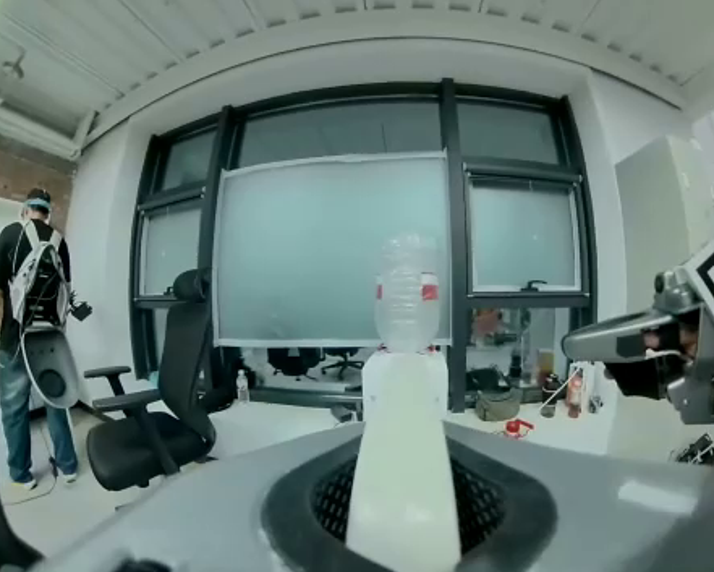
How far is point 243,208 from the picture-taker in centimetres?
170.8

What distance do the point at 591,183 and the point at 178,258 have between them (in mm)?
3071

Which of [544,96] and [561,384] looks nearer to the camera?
[561,384]

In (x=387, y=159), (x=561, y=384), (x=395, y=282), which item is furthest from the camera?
(x=387, y=159)

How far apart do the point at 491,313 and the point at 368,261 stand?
84.4 centimetres

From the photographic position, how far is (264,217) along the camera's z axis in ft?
5.478

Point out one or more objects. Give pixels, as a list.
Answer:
- person (4, 266)
- handle (405, 457)

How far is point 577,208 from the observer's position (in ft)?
3.937

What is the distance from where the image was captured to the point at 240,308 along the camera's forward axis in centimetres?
169.4

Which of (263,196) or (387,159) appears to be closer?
(387,159)

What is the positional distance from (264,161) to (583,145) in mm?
2317

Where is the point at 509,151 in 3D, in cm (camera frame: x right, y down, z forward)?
(103.9, -98.2, 140.7)

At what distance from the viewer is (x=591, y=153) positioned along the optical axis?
1058 millimetres

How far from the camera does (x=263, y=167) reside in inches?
66.22

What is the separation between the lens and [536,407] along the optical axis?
113.6 centimetres

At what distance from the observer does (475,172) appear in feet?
4.325

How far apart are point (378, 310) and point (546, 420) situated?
3.805 feet

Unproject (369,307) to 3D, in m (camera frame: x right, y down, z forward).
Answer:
(0.078, 0.130, 1.510)
